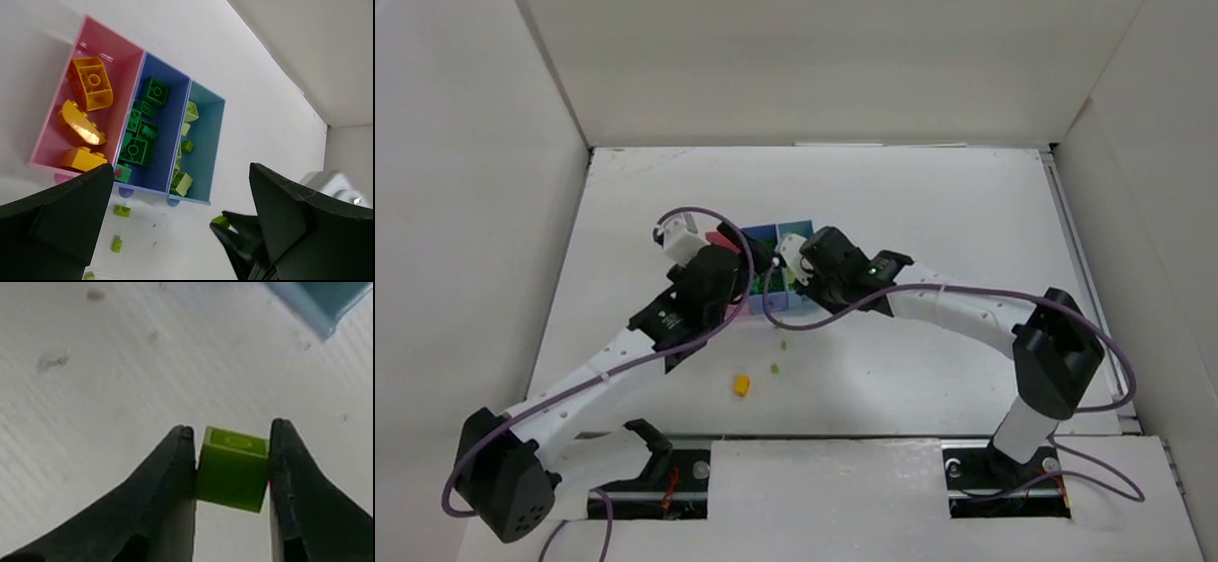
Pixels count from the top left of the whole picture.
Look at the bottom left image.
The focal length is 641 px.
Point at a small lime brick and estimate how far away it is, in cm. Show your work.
Position in the image: (230, 468)
Opposite edges: (225, 506), (241, 435)
Span in the image = √((241 − 225)² + (506 − 435)²) = 73 px
Real span ≈ 1.6 cm
Depth = focal length × real span ÷ span in the image = 641 × 1.6 ÷ 73 = 14.0 cm
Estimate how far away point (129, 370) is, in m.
0.229
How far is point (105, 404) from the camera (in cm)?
23.0
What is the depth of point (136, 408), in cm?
23.3
